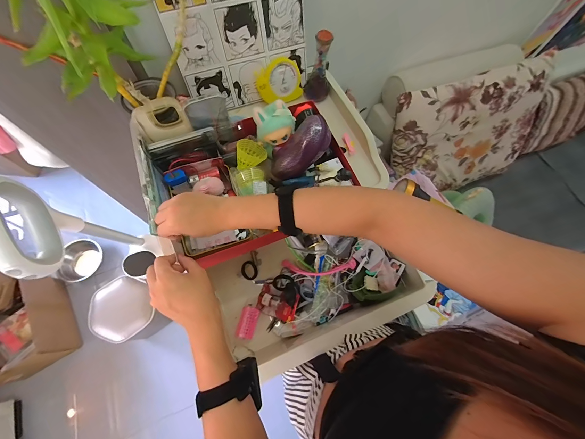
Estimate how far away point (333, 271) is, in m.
0.639
